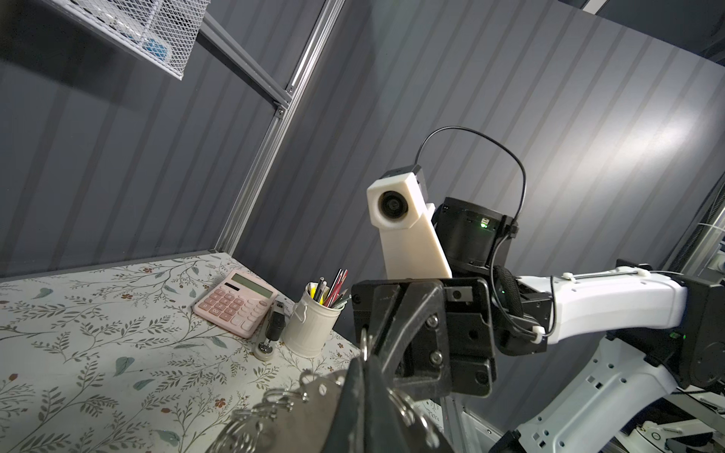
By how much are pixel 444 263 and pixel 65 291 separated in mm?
554

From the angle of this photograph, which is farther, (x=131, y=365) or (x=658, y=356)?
(x=131, y=365)

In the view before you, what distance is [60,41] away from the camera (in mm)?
324

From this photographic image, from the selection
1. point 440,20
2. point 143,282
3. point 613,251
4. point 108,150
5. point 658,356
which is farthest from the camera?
point 440,20

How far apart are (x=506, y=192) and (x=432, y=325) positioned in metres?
0.585

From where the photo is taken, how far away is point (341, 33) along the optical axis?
71.6 centimetres

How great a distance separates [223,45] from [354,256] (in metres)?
0.523

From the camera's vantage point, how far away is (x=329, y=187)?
731mm

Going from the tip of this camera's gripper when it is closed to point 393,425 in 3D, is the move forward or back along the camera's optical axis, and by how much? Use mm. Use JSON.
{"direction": "back", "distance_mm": 30}

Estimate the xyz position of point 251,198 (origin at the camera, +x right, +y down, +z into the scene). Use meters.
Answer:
(-0.335, -0.078, 0.765)

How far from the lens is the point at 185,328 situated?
17.36 inches

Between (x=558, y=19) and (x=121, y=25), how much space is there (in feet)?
2.772

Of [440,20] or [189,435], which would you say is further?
[440,20]

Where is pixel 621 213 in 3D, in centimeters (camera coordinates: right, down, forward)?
(60.2, -2.9, 59.0)

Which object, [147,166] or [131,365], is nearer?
[131,365]

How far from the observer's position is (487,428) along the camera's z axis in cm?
63.5

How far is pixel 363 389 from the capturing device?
0.076 meters

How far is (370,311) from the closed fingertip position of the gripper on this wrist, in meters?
0.105

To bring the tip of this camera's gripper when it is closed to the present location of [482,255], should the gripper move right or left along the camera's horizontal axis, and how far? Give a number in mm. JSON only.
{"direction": "right", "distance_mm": 114}

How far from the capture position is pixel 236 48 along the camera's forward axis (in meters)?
0.511

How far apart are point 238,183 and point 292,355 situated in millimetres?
471

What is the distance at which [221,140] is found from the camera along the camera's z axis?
61.0 centimetres

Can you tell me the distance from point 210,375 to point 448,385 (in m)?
0.381

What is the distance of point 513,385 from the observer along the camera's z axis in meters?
0.644

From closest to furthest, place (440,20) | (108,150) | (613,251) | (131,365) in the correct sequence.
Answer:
(131,365) → (108,150) → (613,251) → (440,20)

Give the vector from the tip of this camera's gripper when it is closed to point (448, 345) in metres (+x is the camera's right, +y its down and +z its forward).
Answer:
(0.062, 0.029, 0.088)

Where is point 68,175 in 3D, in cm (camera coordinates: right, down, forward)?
(-45.2, -7.4, 39.0)
